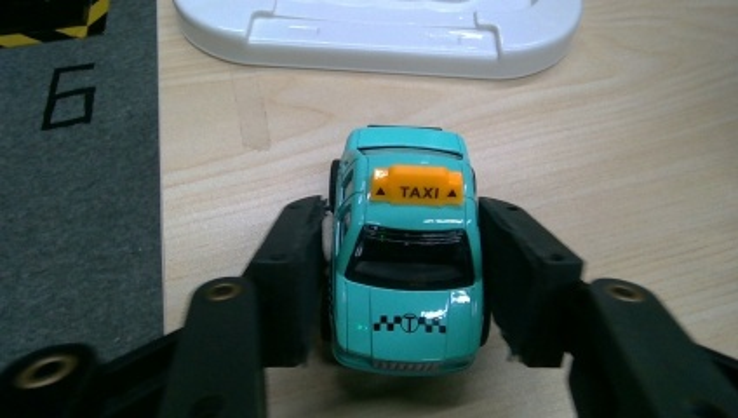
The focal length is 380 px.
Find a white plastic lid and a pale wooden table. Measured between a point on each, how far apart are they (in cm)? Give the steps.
White plastic lid: at (383, 33), depth: about 14.3 cm
Pale wooden table: at (627, 157), depth: about 13.2 cm
Difference across the image: about 9.8 cm
Depth difference = 14.3 - 13.2 = 1.1 cm
Straight-line distance = sqrt(difference across the image^2 + depth difference^2) = sqrt(9.8^2 + 1.1^2) = 9.9 cm
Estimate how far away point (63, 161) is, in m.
0.840
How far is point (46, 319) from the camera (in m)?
0.686
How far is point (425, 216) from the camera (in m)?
0.080
